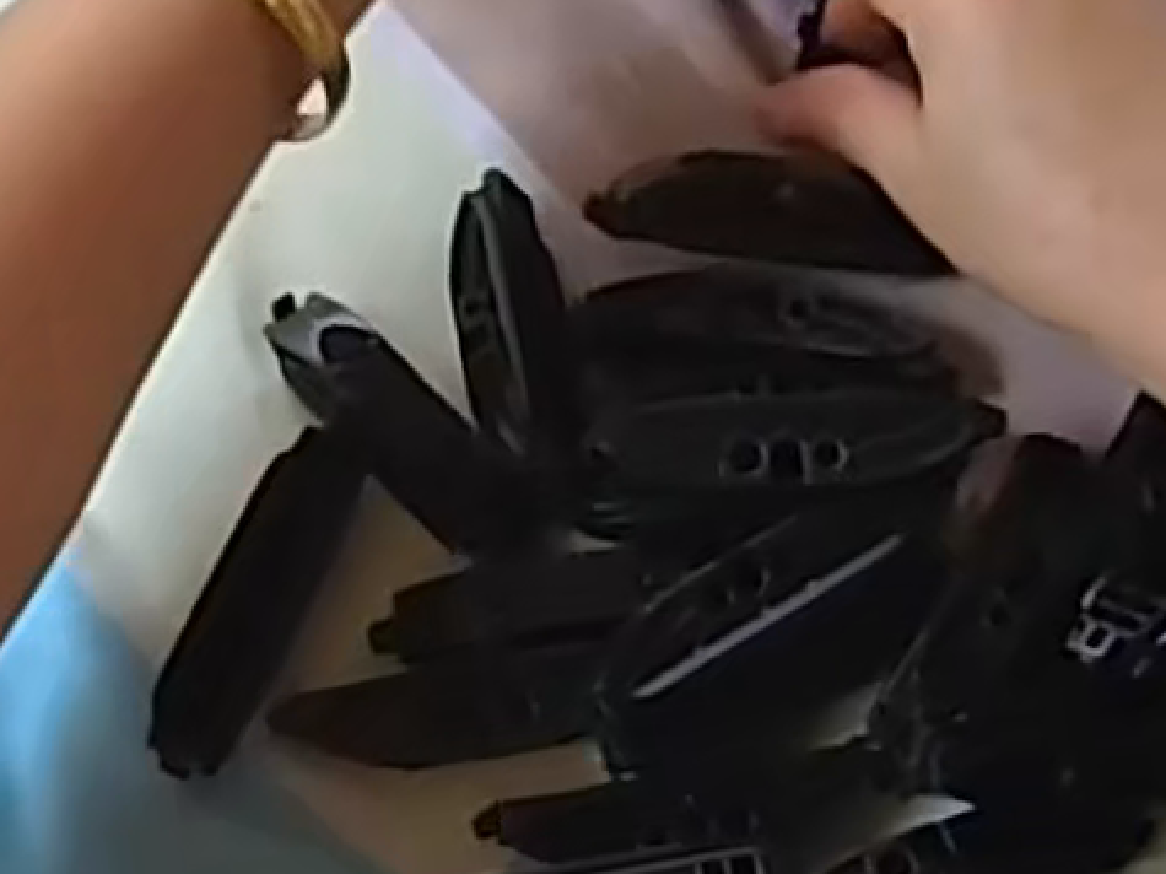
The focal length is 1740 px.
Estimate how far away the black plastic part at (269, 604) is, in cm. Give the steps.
Edges: (340, 436), (170, 776)
Actual span ≈ 8.0 cm
Apparent span = √((340 - 170)² + (776 - 436)²) = 380 px
Distance from the camera = focal length · actual span / apparent span = 1740 · 8.0 / 380 = 36.6 cm
